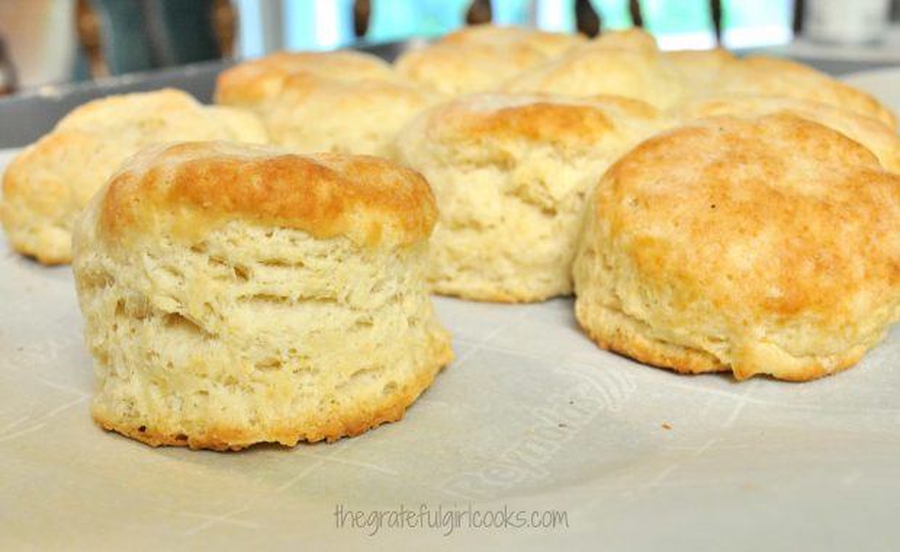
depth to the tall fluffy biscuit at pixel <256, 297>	0.277m
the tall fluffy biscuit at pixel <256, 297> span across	0.063m
